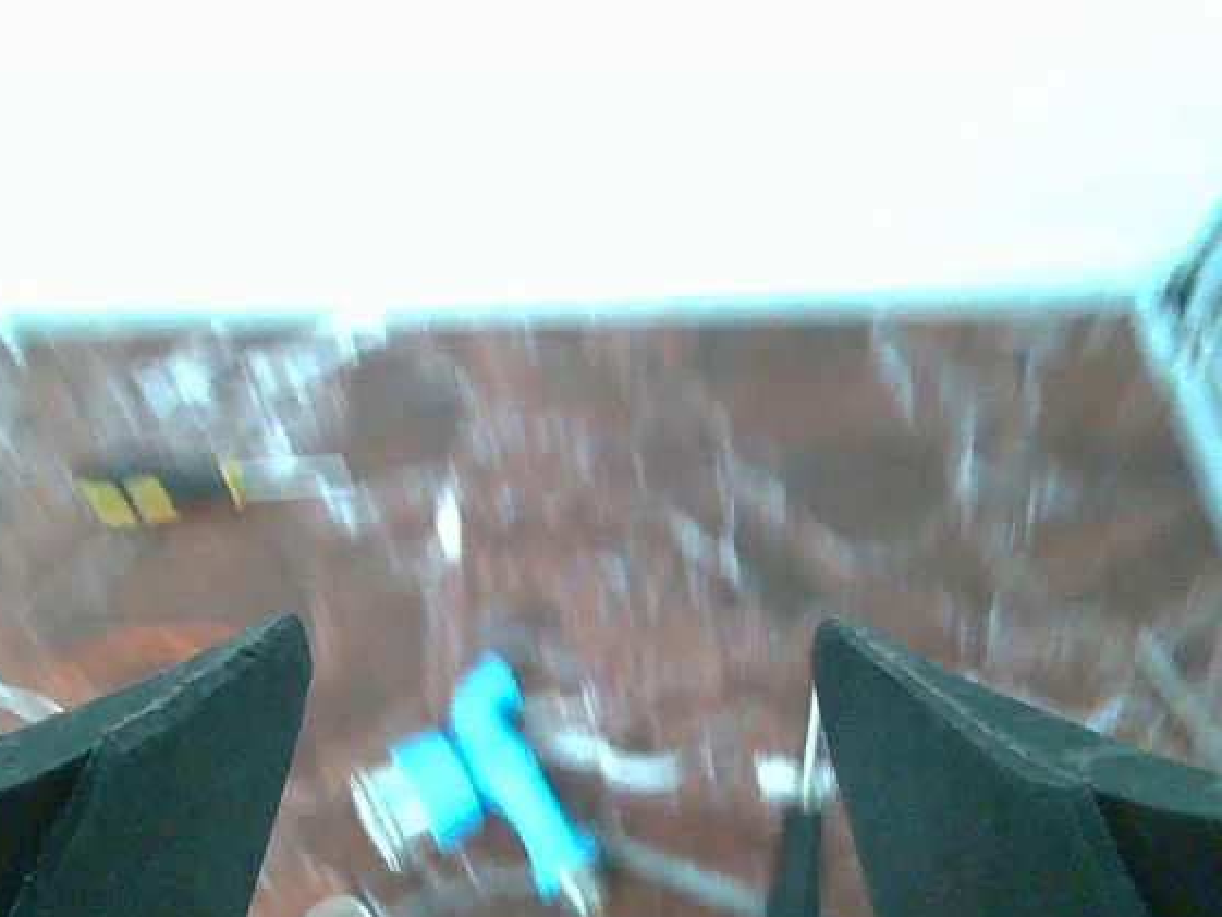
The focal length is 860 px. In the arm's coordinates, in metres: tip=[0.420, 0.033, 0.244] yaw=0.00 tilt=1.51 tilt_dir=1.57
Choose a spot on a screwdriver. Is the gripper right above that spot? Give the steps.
Screwdriver: at (140, 491)
Going straight down, the gripper lands at: (609, 915)
Offset right in the image ~ -0.237 m
Offset up in the image ~ 0.206 m
Image right, in the arm's axes = (cos(yaw), sin(yaw)) = (cos(0.00), sin(0.00)) = (1.000, 0.000)
Image up, in the arm's axes = (-sin(yaw), cos(yaw)) = (0.000, 1.000)
Move = offset right * image right + offset up * image up = -0.237 * (1.000, 0.000) + 0.206 * (0.000, 1.000) = (-0.237, 0.206) m
Goal = tip + move = (0.420, 0.033) + (-0.237, 0.206) = (0.183, 0.239) m
Length of the move = sqrt((-0.237)**2 + 0.206**2) = 0.314 m
Lined up (within 0.02 m)? 0.314 >= 0.02, so no
